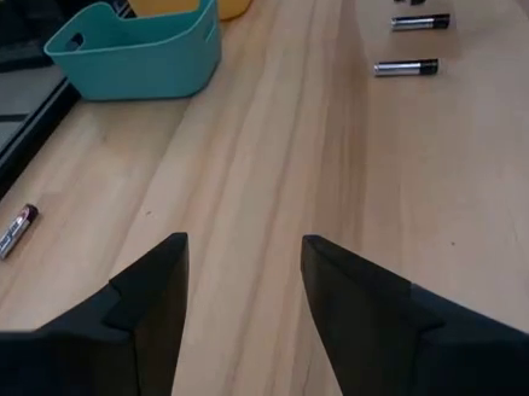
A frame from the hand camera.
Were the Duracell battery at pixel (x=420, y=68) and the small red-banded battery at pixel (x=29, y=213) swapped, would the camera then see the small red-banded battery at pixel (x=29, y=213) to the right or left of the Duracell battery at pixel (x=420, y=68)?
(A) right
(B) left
(A) right
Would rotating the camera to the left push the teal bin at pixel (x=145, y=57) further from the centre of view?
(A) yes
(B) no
(B) no
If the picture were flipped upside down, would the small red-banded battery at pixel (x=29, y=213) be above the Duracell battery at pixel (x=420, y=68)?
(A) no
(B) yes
(B) yes
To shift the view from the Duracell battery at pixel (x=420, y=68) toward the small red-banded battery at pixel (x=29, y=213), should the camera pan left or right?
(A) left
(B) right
(A) left
